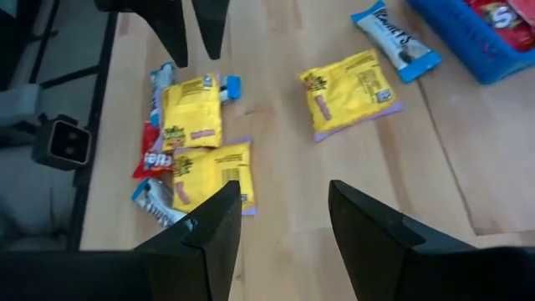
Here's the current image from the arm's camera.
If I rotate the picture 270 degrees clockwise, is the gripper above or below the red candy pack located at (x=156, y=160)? Above.
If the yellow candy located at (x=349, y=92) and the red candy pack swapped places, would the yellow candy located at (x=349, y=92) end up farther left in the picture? Yes.
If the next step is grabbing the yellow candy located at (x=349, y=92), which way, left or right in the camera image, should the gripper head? Right.
